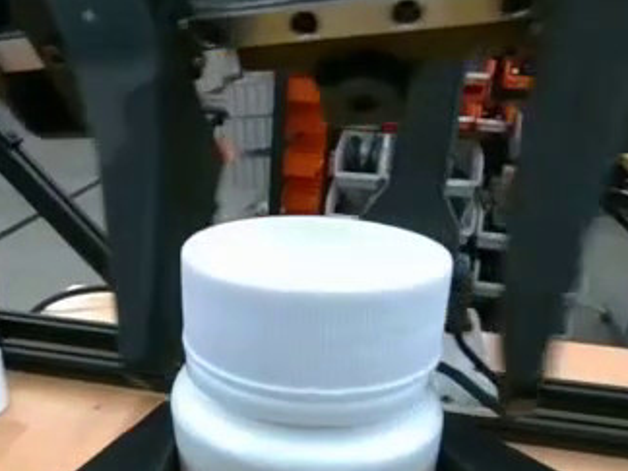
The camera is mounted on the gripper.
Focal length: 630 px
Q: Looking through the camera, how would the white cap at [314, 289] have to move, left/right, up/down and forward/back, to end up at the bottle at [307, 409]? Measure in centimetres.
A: 0.0 left, 1.4 down and 0.5 forward
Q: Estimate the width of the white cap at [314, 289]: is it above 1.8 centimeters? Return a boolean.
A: true
